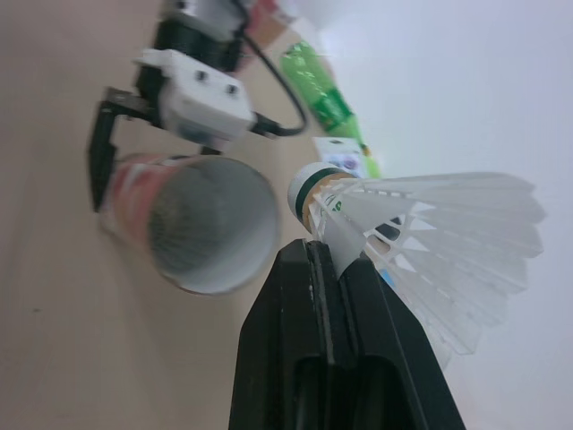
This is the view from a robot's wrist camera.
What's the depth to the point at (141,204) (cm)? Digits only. 16
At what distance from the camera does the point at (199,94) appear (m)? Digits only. 0.18
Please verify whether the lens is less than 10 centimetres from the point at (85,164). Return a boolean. False
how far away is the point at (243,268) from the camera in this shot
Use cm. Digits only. 17
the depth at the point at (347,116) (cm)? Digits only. 61
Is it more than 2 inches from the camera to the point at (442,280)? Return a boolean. True
